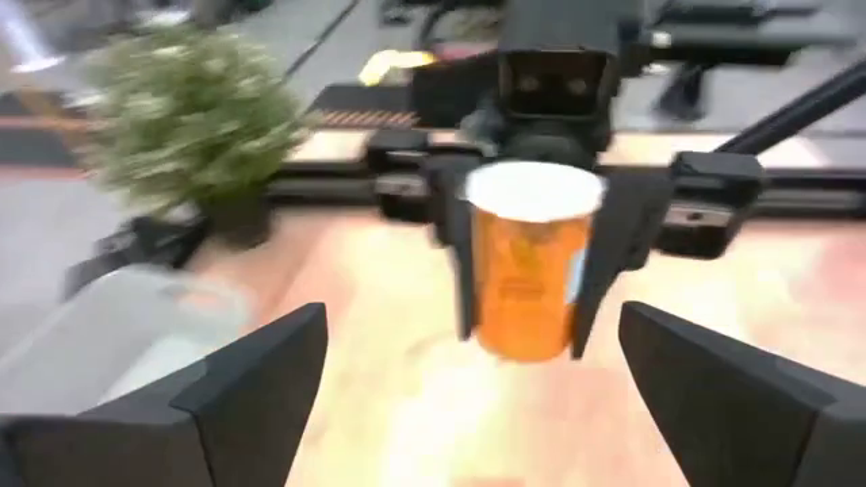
sideways and up-down fingertip shift to the wide white cap seen at (521, 190) ... 17 mm to the right; 25 mm up
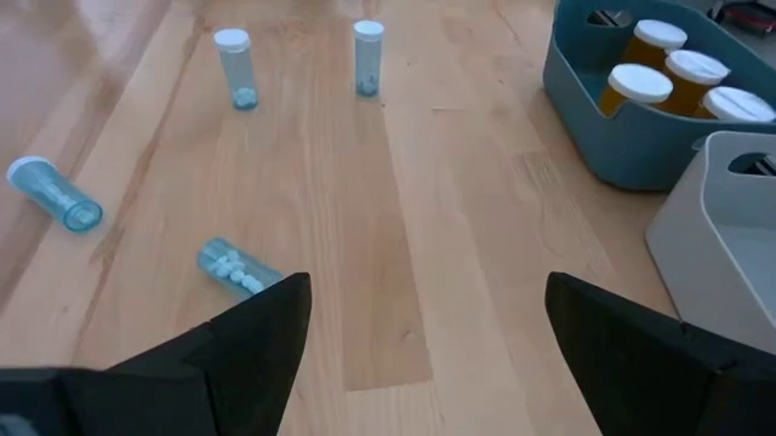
sideways and up-down fingertip shift to the teal bin seen at (637, 145) ... 166 mm to the right; 8 mm up
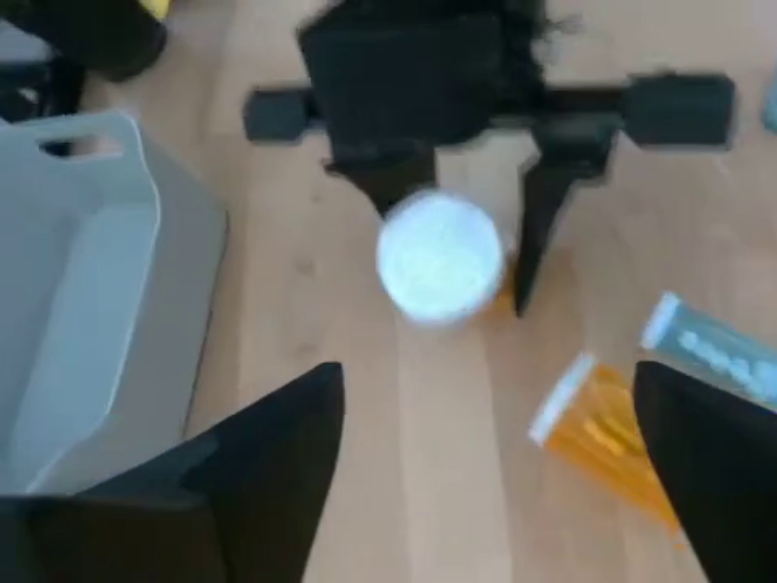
sideways and up-down fingertip shift to the wide white cap seen at (437, 248) ... 13 mm to the left; 9 mm up
